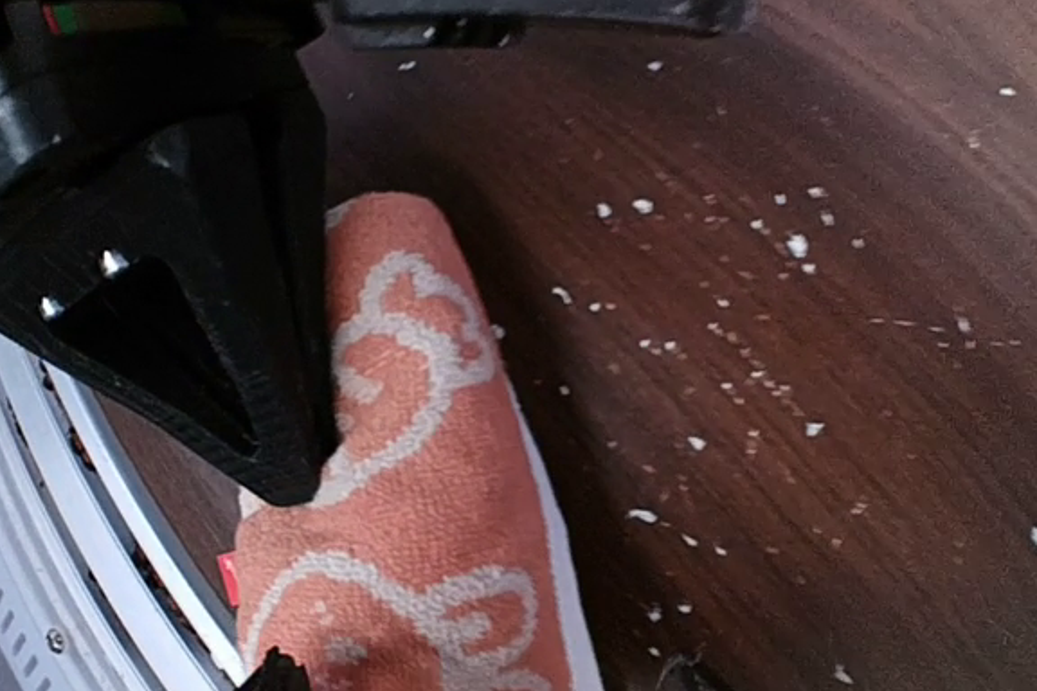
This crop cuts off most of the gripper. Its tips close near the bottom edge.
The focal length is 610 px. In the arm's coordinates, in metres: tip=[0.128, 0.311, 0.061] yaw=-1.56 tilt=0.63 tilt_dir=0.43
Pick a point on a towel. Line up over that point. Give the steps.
Towel: pixel (418, 587)
Going straight down, the gripper lands at: (485, 680)
Offset right in the image ≈ -0.012 m
Offset up in the image ≈ 0.016 m
Image right, in the arm's axes = (cos(yaw), sin(yaw)) = (cos(-1.56), sin(-1.56)) = (0.011, -1.000)
Image up, in the arm's axes = (-sin(yaw), cos(yaw)) = (1.000, 0.011)
Move = offset right × image right + offset up × image up = -0.012 × (0.011, -1.000) + 0.016 × (1.000, 0.011) = (0.016, 0.012) m
New position = tip + move = (0.128, 0.311) + (0.016, 0.012) = (0.144, 0.323) m
Length of the move = √(0.016² + 0.012²) = 0.02000 m
Lined up already (within 0.02 m)? 0.02000 ≥ 0.02, so no
